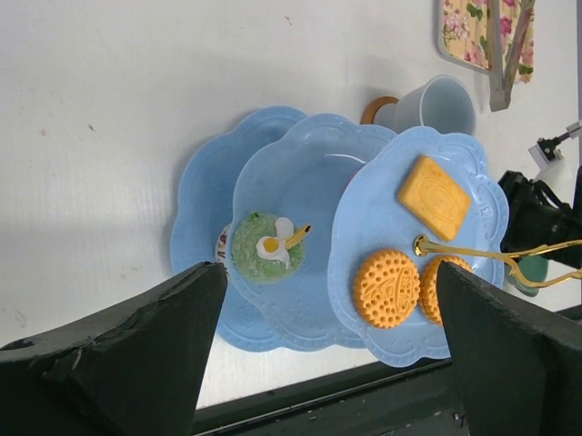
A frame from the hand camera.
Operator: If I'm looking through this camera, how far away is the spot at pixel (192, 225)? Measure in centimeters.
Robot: In this image, the depth of the spot at pixel (192, 225) is roughly 38.4 centimeters.
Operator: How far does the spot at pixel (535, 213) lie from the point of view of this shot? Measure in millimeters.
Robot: In this image, the depth of the spot at pixel (535, 213) is roughly 406 millimeters.
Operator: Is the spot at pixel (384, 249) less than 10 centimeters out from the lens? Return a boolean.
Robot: False
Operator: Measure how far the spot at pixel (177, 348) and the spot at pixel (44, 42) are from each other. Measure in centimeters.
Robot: The Euclidean distance from the spot at pixel (177, 348) to the spot at pixel (44, 42) measures 34.6 centimeters.
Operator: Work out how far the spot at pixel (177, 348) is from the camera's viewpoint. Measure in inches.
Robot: Measured from the camera, the spot at pixel (177, 348) is 4.3 inches away.
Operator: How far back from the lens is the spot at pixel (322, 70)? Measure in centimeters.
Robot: Relative to the camera, the spot at pixel (322, 70) sits at a depth of 46.0 centimeters.
